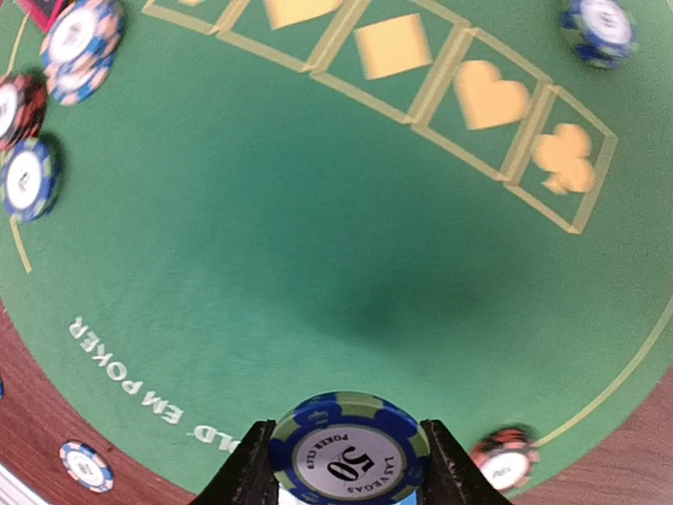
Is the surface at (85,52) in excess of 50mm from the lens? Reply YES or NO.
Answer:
YES
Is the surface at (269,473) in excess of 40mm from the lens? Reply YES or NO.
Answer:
YES
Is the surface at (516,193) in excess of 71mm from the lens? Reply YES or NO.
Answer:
YES
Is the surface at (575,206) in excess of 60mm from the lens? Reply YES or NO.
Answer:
YES
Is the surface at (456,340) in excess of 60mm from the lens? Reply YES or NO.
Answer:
YES
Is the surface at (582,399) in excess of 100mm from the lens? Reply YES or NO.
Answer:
YES
